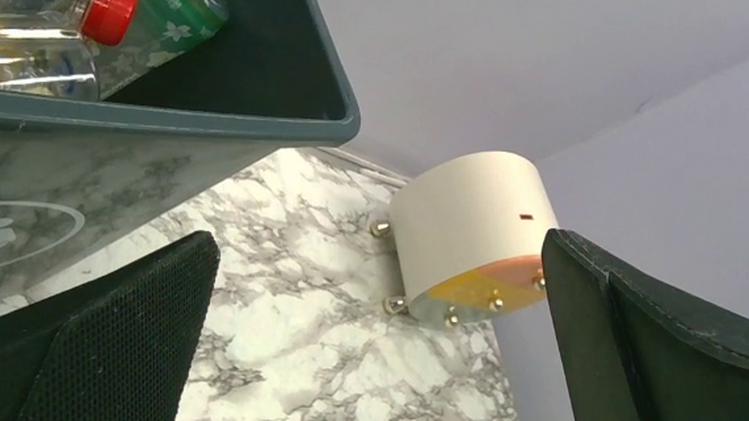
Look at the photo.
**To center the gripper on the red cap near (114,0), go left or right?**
Left

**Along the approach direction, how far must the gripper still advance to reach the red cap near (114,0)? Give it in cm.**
16.5cm

